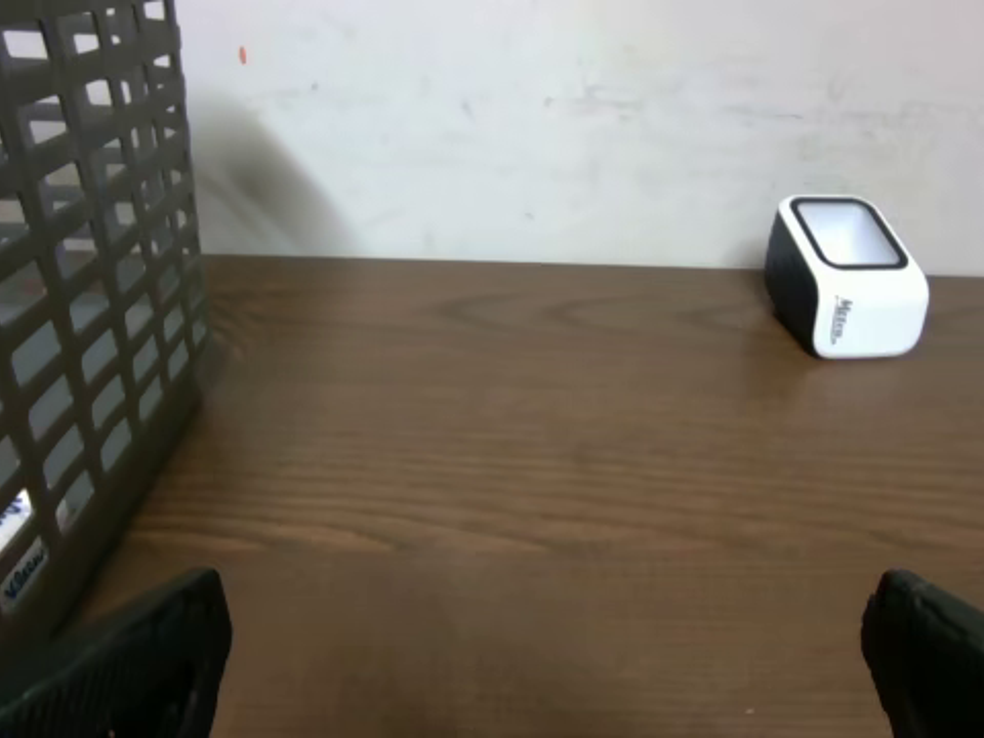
Prompt: What's the left-right separation from the fingertips to the basket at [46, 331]? Report lengths in centimeters.
Response: left: 18.1

Prompt: Tell me how far into the scene the basket sits, measured from the camera. Report lengths in centimeters.
Response: 23.8

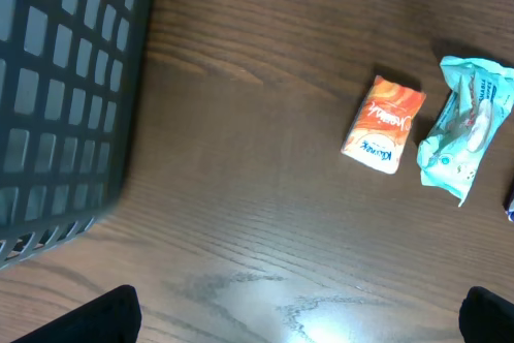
Prompt: What's the left-right separation from the fingertips to the teal wrapper packet at [487, 84]? Report lengths in centimeters.
Response: right: 15.4

Prompt: Tell me how far into the scene the orange packet at [375, 143] sits, measured from the camera. Report lengths in centimeters.
Response: 28.6

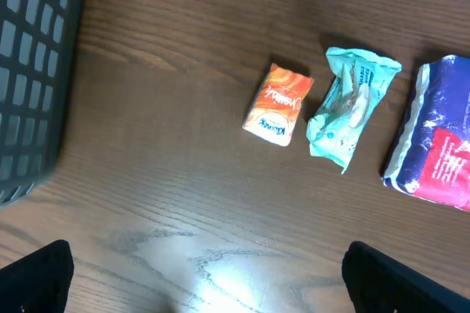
Prompt: What's the left-right separation from the fingertips to the teal wrapper packet at [365, 72]? Report lengths in centimeters.
Response: right: 15.4

Prompt: Tell me how far into the scene the little orange packet at [271, 120] sits, measured from the camera. Report lengths in centimeters.
Response: 28.6

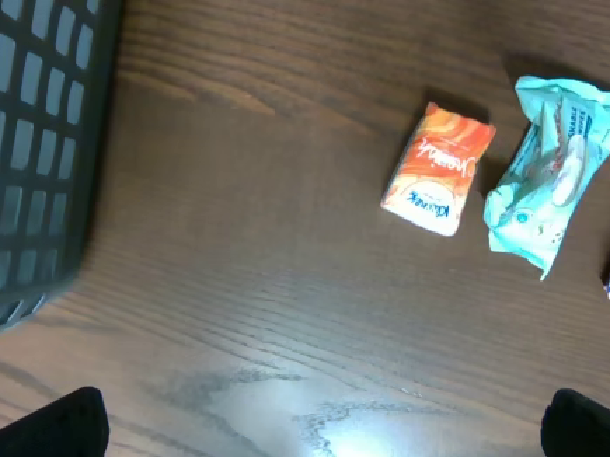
Prompt: What's the left-right separation from the fingertips to the little orange packet at [429, 184]? Report lengths in centimeters.
Response: right: 6.7

Prompt: Tell me how far into the scene the little orange packet at [429, 184] sits, measured from the camera. Report lengths in centimeters.
Response: 28.5

